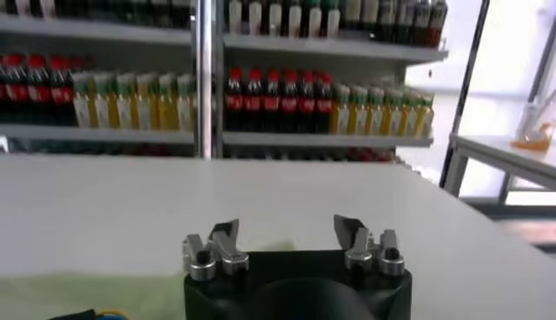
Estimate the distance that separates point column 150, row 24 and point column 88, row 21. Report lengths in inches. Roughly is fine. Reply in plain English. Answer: Somewhere around 8 in.
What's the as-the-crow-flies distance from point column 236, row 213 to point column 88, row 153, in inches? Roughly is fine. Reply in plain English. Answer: It's about 46 in.
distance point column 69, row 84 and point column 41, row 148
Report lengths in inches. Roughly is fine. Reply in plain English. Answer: It's about 16 in.
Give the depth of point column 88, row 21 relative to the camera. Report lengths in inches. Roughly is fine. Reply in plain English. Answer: I'd estimate 40 in.
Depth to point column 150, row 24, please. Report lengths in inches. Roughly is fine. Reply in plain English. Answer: The camera is 41 in from point column 150, row 24.
